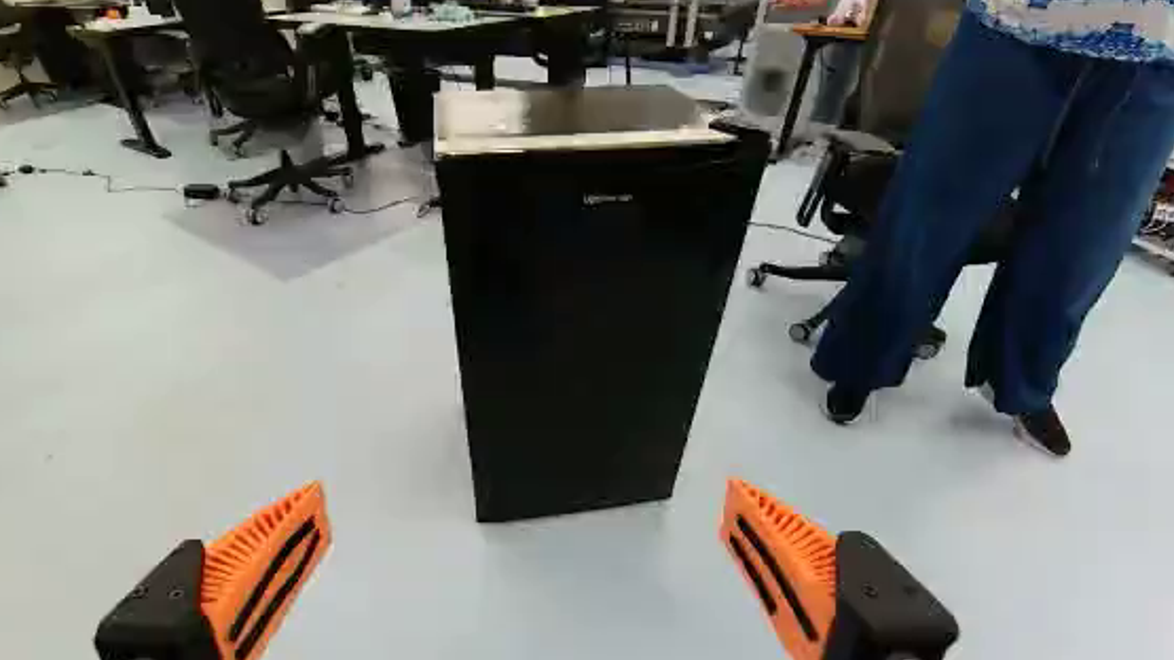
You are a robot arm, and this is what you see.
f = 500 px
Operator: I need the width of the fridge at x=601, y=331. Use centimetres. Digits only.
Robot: 45.2
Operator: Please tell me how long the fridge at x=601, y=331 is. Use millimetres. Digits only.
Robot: 841
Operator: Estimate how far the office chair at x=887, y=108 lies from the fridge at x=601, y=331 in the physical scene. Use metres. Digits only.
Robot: 1.342
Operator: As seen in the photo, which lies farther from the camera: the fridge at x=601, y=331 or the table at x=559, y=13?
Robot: table
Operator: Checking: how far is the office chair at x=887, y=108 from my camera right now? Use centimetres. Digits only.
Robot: 146.5
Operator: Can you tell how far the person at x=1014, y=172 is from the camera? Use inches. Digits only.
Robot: 37.3
